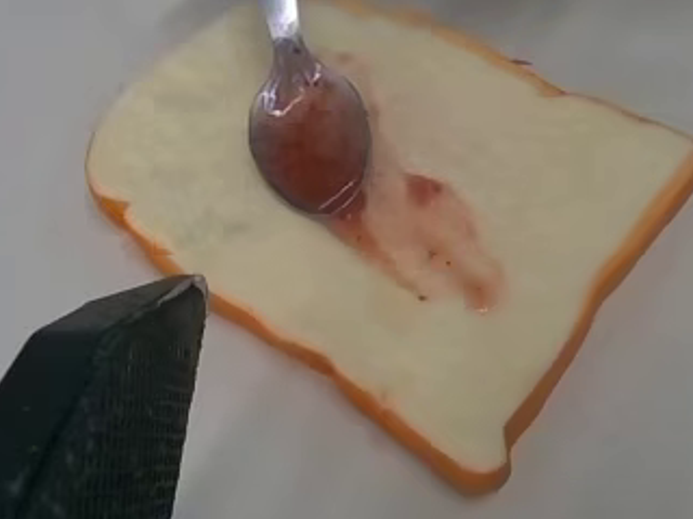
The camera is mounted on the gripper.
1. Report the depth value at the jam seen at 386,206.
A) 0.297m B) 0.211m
B
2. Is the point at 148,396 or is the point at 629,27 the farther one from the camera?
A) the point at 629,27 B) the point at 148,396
A
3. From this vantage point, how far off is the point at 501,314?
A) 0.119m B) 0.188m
B
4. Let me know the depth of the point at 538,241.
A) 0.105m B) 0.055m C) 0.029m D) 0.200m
D
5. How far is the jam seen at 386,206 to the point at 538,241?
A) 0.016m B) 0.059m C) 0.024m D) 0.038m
D
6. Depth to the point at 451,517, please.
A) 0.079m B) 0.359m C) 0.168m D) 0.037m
C
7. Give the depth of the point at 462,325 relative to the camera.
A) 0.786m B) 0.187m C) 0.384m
B
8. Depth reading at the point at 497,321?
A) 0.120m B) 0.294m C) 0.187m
C
